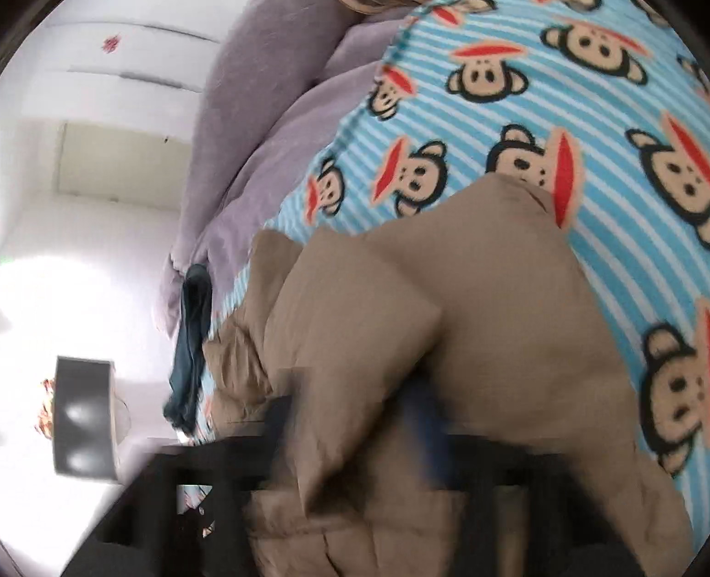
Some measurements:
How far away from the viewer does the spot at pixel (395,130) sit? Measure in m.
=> 0.23 metres
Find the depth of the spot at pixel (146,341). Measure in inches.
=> 58 inches
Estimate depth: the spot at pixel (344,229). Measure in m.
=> 0.26 metres
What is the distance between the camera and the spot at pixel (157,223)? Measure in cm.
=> 217 centimetres
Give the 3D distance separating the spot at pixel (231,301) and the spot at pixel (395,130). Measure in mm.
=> 370 millimetres
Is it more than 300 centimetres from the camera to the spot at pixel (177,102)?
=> no
